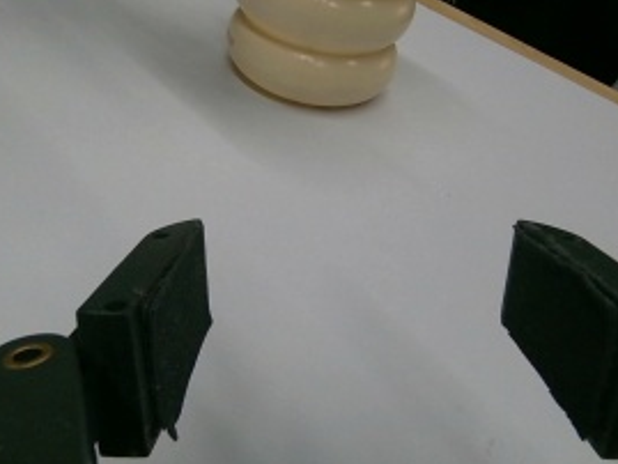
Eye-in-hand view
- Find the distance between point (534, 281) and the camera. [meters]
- About 0.091 meters.
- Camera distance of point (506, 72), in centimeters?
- About 38.0 centimeters.
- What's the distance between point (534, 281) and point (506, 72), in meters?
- About 0.335 meters.
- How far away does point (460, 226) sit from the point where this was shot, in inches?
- About 9.3 inches.
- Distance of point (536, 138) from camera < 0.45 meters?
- Yes.
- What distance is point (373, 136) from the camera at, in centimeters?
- About 27.6 centimeters.
